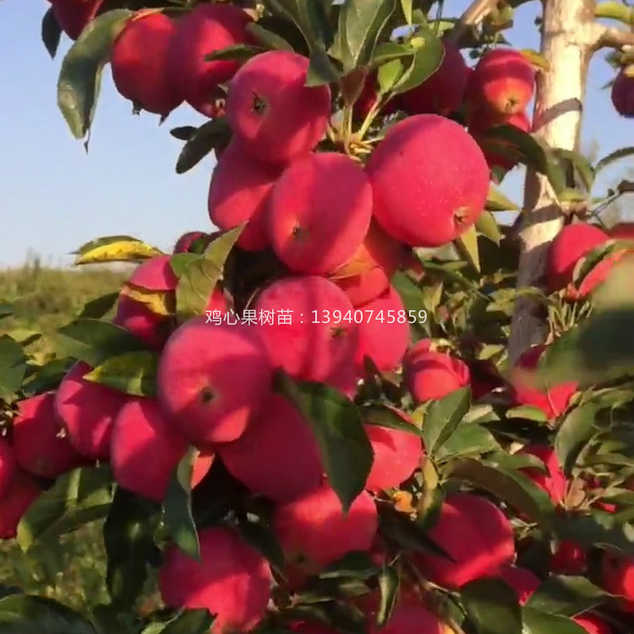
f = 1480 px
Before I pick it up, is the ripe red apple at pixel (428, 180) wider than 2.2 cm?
Yes
